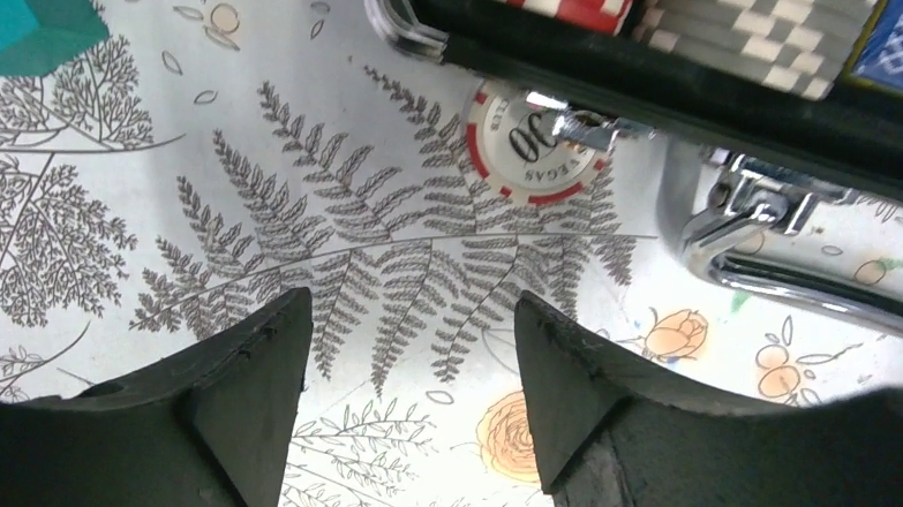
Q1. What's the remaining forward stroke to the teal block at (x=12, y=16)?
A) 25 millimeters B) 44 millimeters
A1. A

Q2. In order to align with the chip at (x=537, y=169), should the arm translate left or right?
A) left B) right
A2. B

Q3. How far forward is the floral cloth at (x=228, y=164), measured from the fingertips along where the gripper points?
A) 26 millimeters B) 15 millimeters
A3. A

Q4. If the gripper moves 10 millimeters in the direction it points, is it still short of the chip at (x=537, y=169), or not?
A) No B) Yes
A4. B

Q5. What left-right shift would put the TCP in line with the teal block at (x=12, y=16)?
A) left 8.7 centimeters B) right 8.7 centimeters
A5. A

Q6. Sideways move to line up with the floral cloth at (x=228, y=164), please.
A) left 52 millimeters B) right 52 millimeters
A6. A

